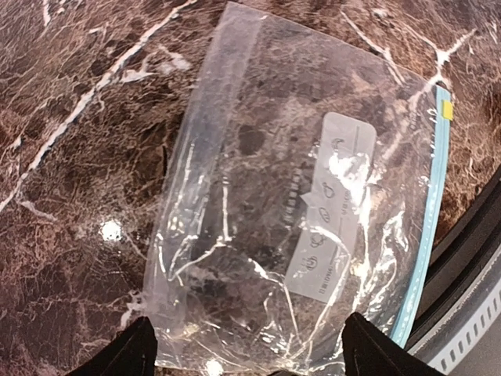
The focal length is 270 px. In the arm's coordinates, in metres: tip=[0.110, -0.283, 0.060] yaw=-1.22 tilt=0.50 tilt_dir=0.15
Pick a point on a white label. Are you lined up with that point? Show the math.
White label: pixel (327, 239)
Going straight down, the gripper lands at: (239, 292)
Gap right in the image ≈ 0.052 m
Gap up in the image ≈ 0.028 m
Image right, in the arm's axes = (cos(yaw), sin(yaw)) = (cos(-1.22), sin(-1.22)) = (0.344, -0.939)
Image up, in the arm's axes = (-sin(yaw), cos(yaw)) = (0.939, 0.344)
Move = gap right × image right + gap up × image up = 0.052 × (0.344, -0.939) + 0.028 × (0.939, 0.344) = (0.044, -0.039) m
Target = tip + move = (0.110, -0.283) + (0.044, -0.039) = (0.154, -0.322) m
Distance to move = √(0.044² + (-0.039)²) = 0.059 m
Lined up (within 0.02 m)? 0.059 ≥ 0.02, so no
